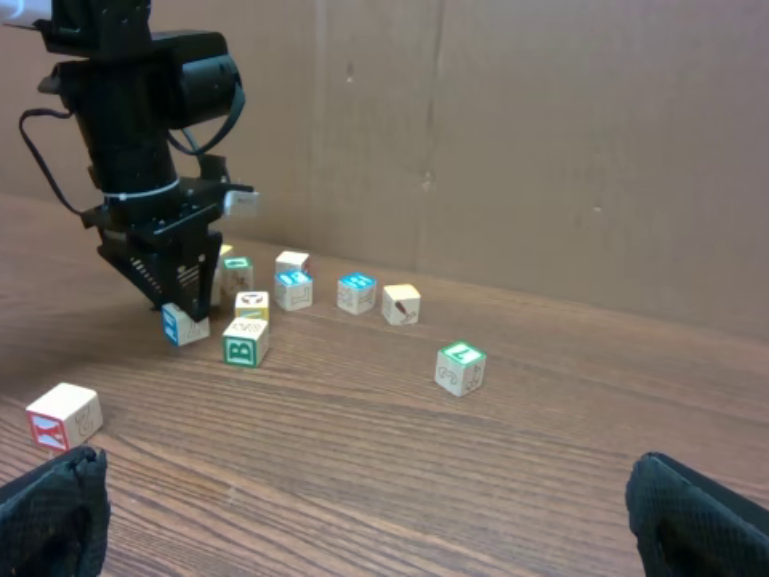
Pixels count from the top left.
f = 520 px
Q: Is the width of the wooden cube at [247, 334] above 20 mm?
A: yes
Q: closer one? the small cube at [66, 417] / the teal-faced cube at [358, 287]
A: small cube
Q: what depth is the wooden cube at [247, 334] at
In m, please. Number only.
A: 0.436
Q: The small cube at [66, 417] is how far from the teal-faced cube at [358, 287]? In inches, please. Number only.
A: 11.0
